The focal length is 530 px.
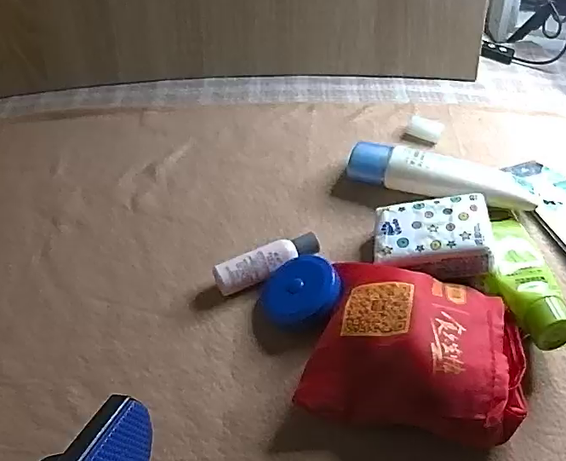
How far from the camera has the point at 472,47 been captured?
0.521 metres

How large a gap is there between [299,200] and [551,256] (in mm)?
208

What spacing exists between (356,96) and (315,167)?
0.413 feet

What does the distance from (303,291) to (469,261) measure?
113 millimetres

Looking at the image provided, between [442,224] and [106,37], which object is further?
[106,37]

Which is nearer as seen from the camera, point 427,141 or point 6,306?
point 6,306

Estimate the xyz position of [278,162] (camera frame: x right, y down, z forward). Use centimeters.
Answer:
(-0.4, -6.0, 45.9)

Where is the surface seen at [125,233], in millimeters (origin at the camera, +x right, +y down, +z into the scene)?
(-128, 2, 412)

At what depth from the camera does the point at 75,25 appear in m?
0.560

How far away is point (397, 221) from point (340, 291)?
2.81 inches

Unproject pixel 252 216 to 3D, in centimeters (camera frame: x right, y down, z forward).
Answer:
(-2.5, -1.1, 41.7)

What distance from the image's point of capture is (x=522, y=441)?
0.896 feet

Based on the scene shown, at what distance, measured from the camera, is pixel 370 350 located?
283mm

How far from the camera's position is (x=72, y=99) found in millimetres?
576

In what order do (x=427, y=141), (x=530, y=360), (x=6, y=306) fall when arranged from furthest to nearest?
(x=427, y=141)
(x=6, y=306)
(x=530, y=360)

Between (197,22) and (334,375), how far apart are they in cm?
45.3

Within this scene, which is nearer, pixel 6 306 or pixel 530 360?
pixel 530 360

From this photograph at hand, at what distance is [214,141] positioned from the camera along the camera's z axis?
48.6 centimetres

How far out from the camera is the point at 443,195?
396 millimetres

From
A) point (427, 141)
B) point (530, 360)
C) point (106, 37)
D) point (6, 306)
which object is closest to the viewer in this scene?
point (530, 360)

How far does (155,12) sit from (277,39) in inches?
6.11

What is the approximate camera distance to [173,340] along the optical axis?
0.343 m

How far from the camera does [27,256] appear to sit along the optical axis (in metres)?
0.402
